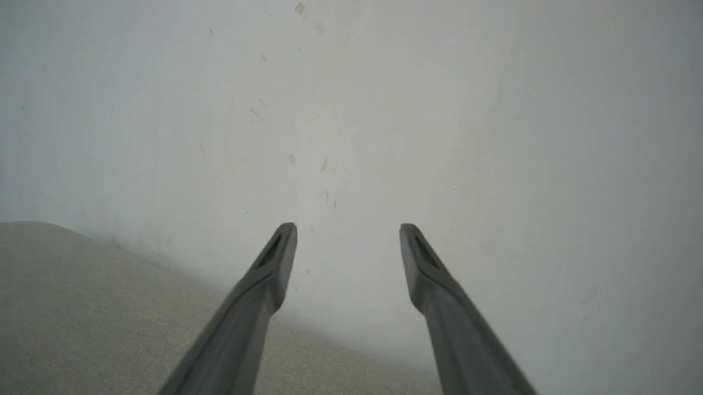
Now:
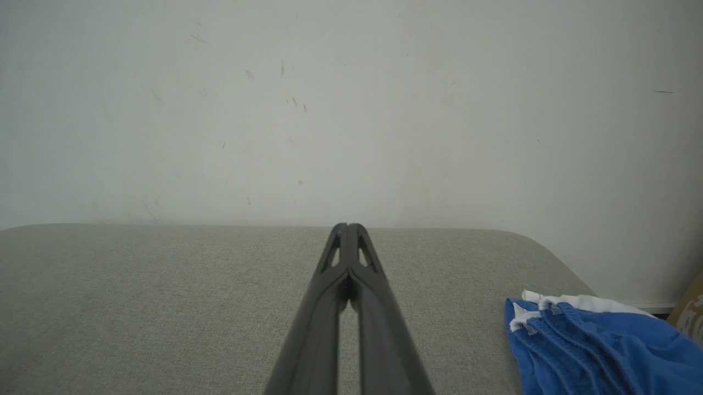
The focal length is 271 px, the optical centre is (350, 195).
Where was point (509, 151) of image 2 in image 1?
[535, 313]
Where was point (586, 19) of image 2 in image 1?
[652, 203]
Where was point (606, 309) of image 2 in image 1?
out of view
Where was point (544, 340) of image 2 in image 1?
out of view
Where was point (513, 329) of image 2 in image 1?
out of view
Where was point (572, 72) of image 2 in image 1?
[625, 253]
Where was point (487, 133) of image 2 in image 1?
[513, 286]
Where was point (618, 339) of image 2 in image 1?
out of view
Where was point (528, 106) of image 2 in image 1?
[566, 273]
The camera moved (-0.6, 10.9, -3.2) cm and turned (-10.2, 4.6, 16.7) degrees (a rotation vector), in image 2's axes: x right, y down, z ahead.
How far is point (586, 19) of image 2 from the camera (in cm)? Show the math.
Same point in image 1: (652, 203)
Lens distortion: too large to triangulate
Depth ≈ 40.6 cm
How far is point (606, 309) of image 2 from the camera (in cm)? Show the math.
Same point in image 1: out of view, so can't triangulate
Depth ≈ 23.8 cm
